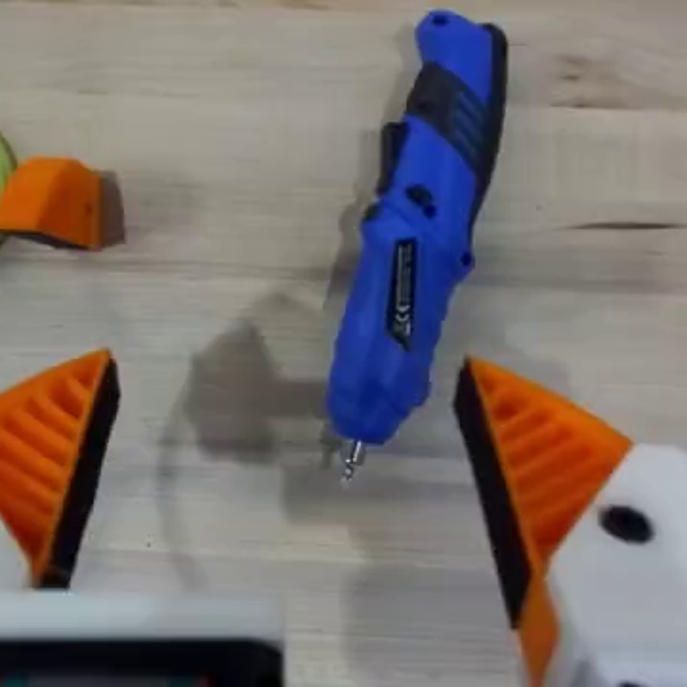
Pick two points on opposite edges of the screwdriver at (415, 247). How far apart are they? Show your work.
Physical span ≈ 5.4 cm
Edges: (360, 235), (472, 260)
Span in pixels = √((472 − 360)² + (260 − 235)²) = 115 px
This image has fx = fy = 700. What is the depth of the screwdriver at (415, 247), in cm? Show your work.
Depth = focal length × physical span ÷ span in pixels = 700 × 5.4 ÷ 115 = 32.9 cm
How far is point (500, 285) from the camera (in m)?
0.35
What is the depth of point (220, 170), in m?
0.36
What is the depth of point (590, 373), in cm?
35.4
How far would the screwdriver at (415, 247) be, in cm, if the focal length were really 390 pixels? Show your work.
Depth = focal length × physical span ÷ span in pixels = 390 × 5.4 ÷ 115 = 18.3 cm
